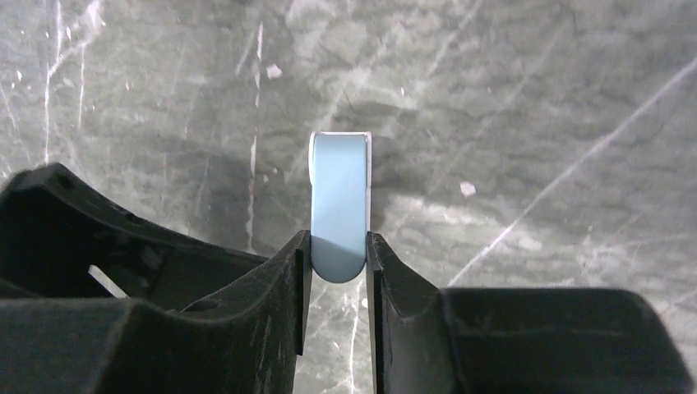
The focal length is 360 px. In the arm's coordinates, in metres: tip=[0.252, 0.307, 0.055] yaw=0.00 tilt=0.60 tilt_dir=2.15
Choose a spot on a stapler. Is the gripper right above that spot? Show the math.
Stapler: at (338, 193)
Spot straight below the gripper: (341, 240)
Gap right in the image ≈ 0.001 m
Gap up in the image ≈ 0.023 m
Image right, in the arm's axes = (cos(yaw), sin(yaw)) = (cos(0.00), sin(0.00)) = (1.000, 0.000)
Image up, in the arm's axes = (-sin(yaw), cos(yaw)) = (0.000, 1.000)
Move = gap right × image right + gap up × image up = 0.001 × (1.000, 0.000) + 0.023 × (0.000, 1.000) = (0.001, 0.023) m
Target = tip + move = (0.252, 0.307) + (0.001, 0.023) = (0.253, 0.330) m
Distance to move = √(0.001² + 0.023²) = 0.023 m
Lined up (within 0.02 m)? 0.023 ≥ 0.02, so no
